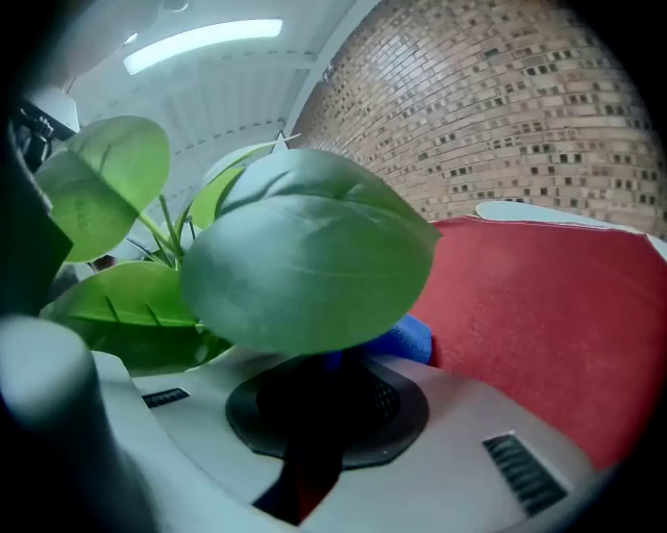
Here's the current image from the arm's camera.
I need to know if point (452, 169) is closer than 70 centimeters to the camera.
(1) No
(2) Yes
(1)
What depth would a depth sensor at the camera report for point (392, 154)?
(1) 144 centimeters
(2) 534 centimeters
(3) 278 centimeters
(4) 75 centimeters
(1)
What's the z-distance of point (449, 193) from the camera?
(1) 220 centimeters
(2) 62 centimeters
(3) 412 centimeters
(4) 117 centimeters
(4)
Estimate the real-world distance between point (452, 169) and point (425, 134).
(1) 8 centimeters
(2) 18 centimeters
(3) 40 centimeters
(3)
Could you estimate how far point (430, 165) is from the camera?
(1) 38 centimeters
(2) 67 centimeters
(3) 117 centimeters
(3)
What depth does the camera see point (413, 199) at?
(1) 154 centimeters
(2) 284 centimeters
(1)
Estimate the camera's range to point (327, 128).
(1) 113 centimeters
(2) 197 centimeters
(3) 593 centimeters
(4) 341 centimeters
(2)
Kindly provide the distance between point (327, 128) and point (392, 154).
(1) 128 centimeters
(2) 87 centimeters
(1)
